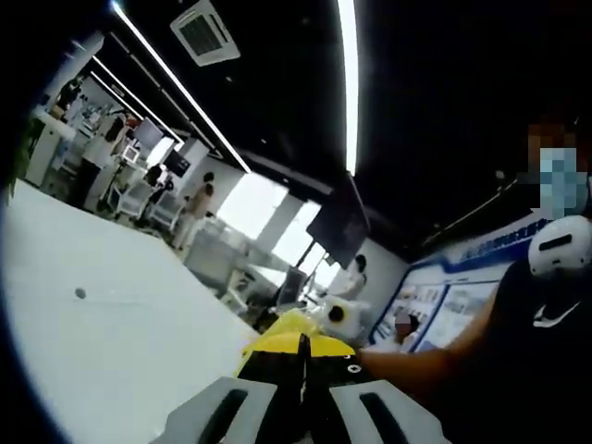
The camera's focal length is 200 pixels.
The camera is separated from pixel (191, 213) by three hundred two centimetres.
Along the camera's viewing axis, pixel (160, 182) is two hundred sixty-one centimetres out.
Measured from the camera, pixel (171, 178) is two hundred eighty centimetres away.
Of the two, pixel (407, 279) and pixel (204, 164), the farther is pixel (204, 164).
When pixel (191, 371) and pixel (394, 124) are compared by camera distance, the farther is pixel (394, 124).
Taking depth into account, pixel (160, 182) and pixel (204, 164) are three hundred fifty-nine centimetres apart.
